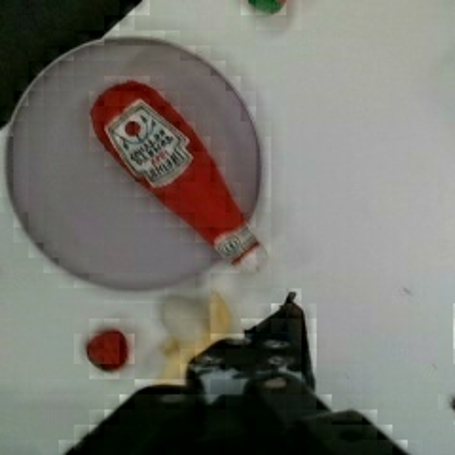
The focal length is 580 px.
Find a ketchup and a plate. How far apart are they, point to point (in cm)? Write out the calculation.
Ketchup: at (175, 175), depth ≈ 53.1 cm
Plate: at (52, 207), depth ≈ 56.4 cm
Difference across the image ≈ 12.7 cm
Depth difference = 56.4 − 53.1 = 3.3 cm
Distance = √(difference across the image² + depth difference²) = √(12.7² + 3.3²) = 13.1 cm
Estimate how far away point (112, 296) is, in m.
0.58
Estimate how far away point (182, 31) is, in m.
0.57
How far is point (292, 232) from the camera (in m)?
0.58
